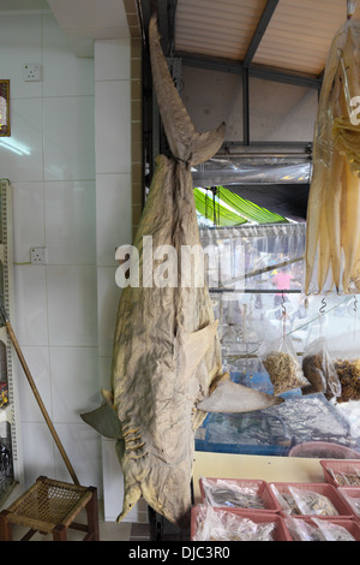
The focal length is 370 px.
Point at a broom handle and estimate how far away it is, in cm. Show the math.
Position in the image: (40, 402)
Edge pixels: (5, 321), (76, 483)
Size in the image = √((76 − 5)² + (483 − 321)²) = 177 px
Real size ≈ 89.2 cm
Depth = focal length × real size / size in the image = 370 × 89.2 / 177 = 186.5 cm
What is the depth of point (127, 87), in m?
1.730
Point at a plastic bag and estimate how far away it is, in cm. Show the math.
Position in the image: (229, 527)
Edge pixels: (196, 522), (273, 533)
Size in the image = √((273 − 196)² + (533 − 522)²) = 78 px
Real size ≈ 28.2 cm
Depth = focal length × real size / size in the image = 370 × 28.2 / 78 = 133.8 cm
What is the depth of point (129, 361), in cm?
140.9
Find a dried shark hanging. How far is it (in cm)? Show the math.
Position in the image: (166, 335)
Edge pixels: (155, 22), (159, 512)
Size in the image = √((159 − 155)² + (512 − 22)²) = 490 px
Real size ≈ 187.4 cm
Depth = focal length × real size / size in the image = 370 × 187.4 / 490 = 141.5 cm
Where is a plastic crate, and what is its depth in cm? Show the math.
Position in the image: (240, 513)
Edge pixels: (191, 515), (285, 525)
Size in the image = √((285 − 191)² + (525 − 515)²) = 95 px
Real size ≈ 34.8 cm
Depth = focal length × real size / size in the image = 370 × 34.8 / 95 = 135.5 cm
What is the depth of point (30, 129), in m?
1.900
